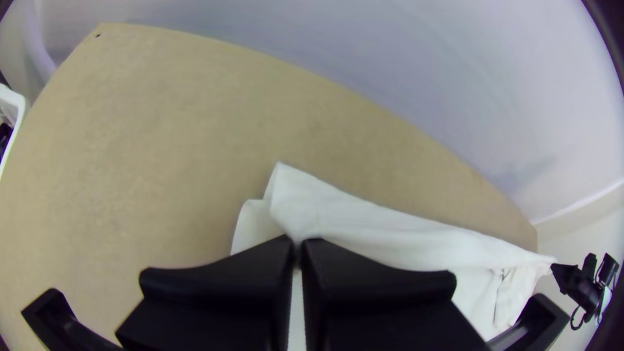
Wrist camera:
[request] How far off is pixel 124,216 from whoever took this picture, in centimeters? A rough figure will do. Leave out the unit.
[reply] 12
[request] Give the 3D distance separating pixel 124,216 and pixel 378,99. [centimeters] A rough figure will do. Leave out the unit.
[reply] 34
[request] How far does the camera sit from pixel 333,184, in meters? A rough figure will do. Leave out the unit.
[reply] 0.18
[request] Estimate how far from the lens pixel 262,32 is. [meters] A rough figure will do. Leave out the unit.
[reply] 0.24
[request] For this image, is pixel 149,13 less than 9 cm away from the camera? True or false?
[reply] false
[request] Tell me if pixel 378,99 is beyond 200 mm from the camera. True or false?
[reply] true
